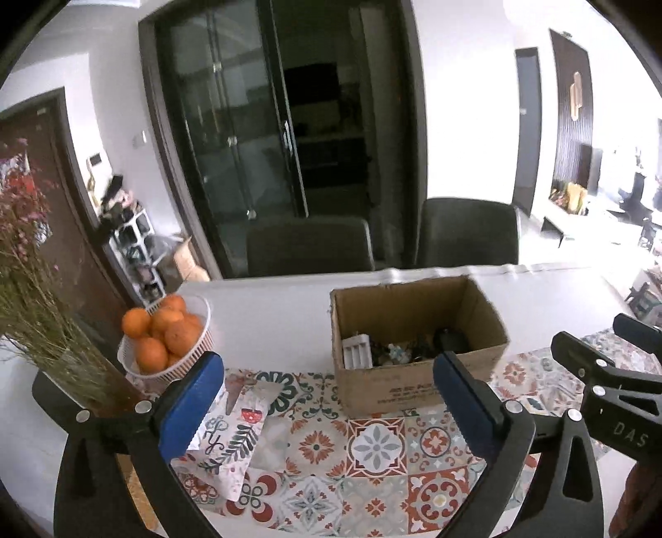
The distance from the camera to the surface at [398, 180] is 59.0 in.
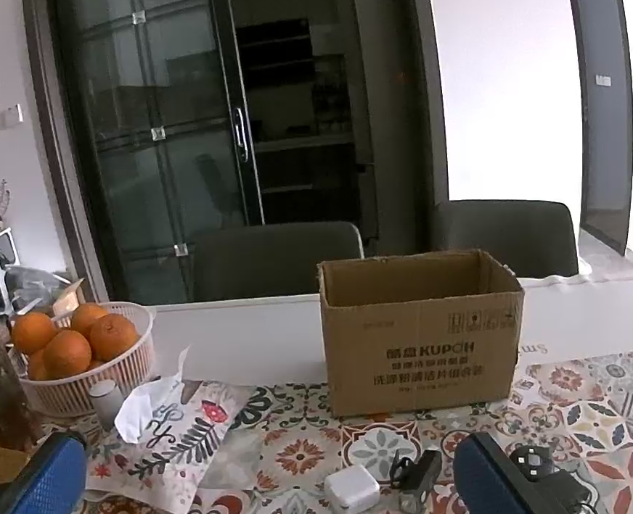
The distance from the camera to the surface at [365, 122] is 70.8 in.
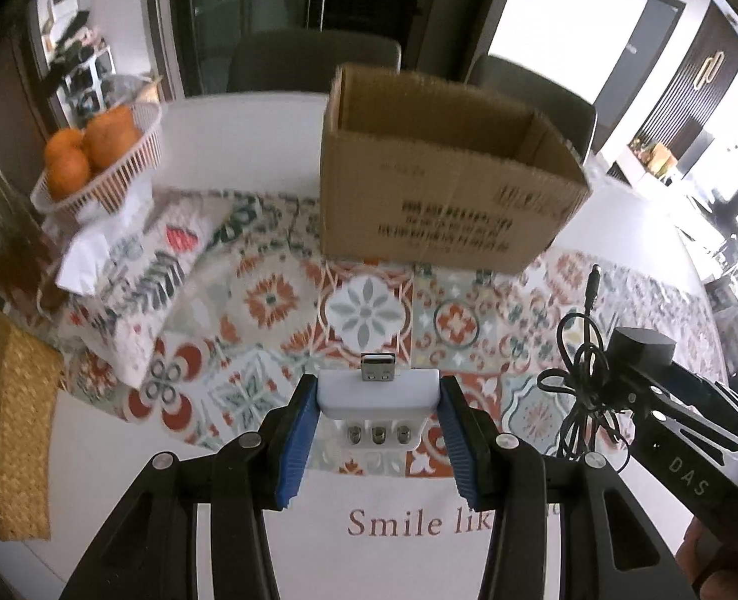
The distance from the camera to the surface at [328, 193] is 9.4 in.
